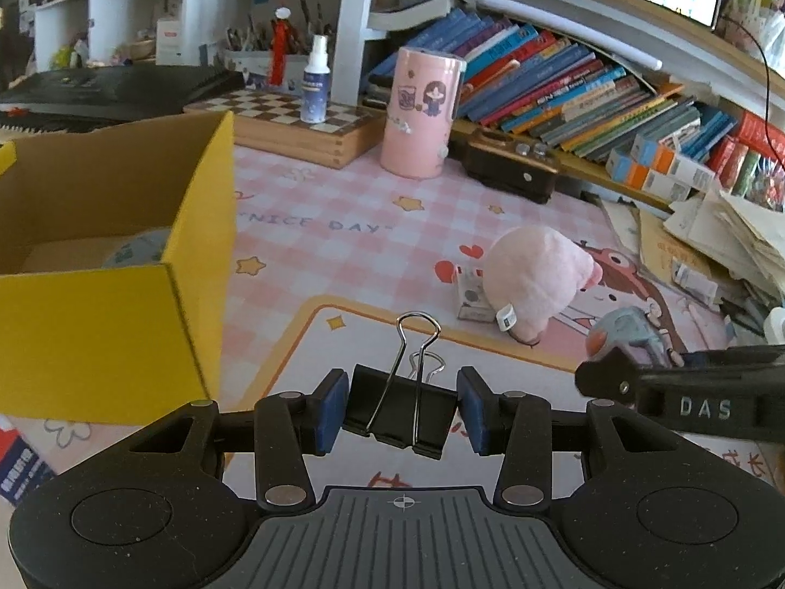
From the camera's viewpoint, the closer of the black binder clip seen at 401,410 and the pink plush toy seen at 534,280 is the black binder clip.
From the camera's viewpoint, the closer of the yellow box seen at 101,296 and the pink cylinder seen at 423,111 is the yellow box.
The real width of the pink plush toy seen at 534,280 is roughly 0.077 meters.
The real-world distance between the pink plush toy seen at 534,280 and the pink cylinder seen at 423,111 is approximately 0.284 meters.
